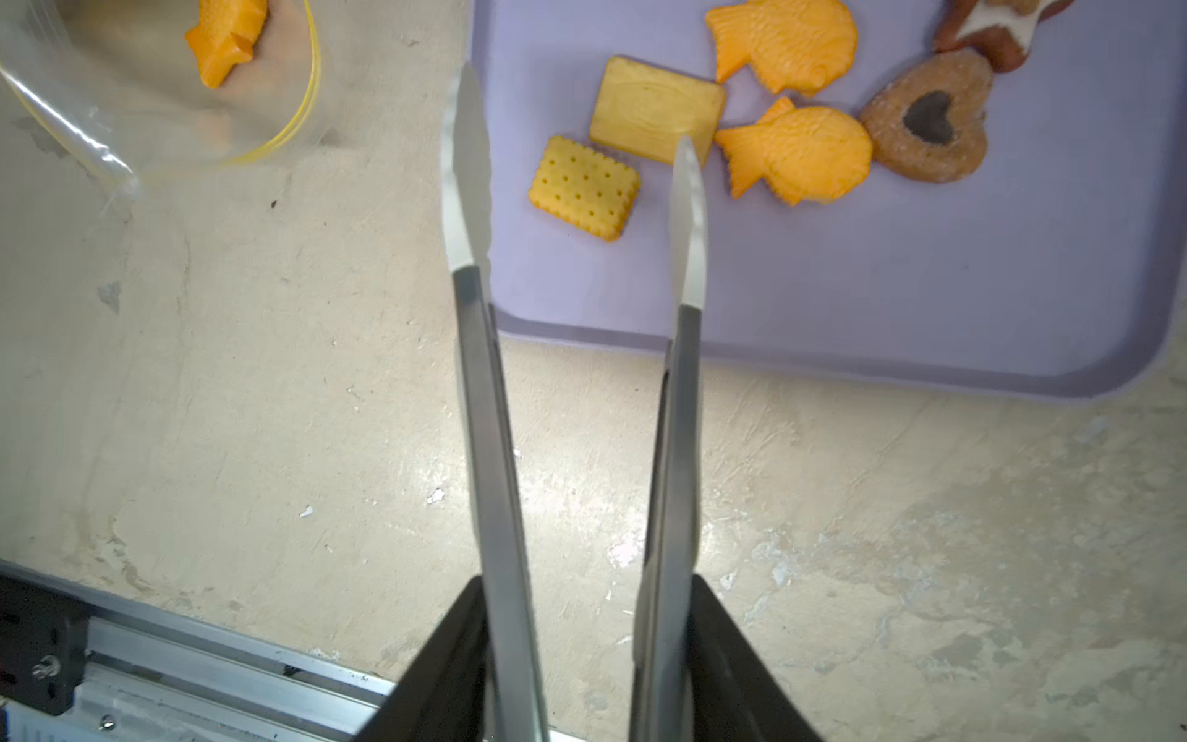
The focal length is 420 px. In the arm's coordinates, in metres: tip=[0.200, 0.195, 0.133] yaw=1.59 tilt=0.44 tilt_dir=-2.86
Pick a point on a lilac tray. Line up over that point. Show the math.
Lilac tray: pixel (1003, 282)
Where the gripper would land: (619, 460)
Offset right in the image ≈ 0.174 m
Offset up in the image ≈ 0.085 m
Image right, in the arm's axes = (cos(yaw), sin(yaw)) = (cos(1.59), sin(1.59)) = (-0.019, 1.000)
Image up, in the arm's axes = (-sin(yaw), cos(yaw)) = (-1.000, -0.019)
Move = offset right × image right + offset up × image up = 0.174 × (-0.019, 1.000) + 0.085 × (-1.000, -0.019) = (-0.088, 0.172) m
New position = tip + move = (0.200, 0.195) + (-0.088, 0.172) = (0.112, 0.367) m
Distance to move = √((-0.088)² + 0.172²) = 0.193 m
Already lined up (within 0.02 m)? 0.193 ≥ 0.02, so no
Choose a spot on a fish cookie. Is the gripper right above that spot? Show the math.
Fish cookie: pixel (793, 39)
Where the gripper would land: (619, 460)
Offset right in the image ≈ 0.074 m
Offset up in the image ≈ 0.179 m
Image right, in the arm's axes = (cos(yaw), sin(yaw)) = (cos(1.59), sin(1.59)) = (-0.019, 1.000)
Image up, in the arm's axes = (-sin(yaw), cos(yaw)) = (-1.000, -0.019)
Move = offset right × image right + offset up × image up = 0.074 × (-0.019, 1.000) + 0.179 × (-1.000, -0.019) = (-0.180, 0.071) m
New position = tip + move = (0.200, 0.195) + (-0.180, 0.071) = (0.020, 0.266) m
Distance to move = √((-0.180)² + 0.071²) = 0.193 m
Lined up (within 0.02 m)? 0.193 ≥ 0.02, so no
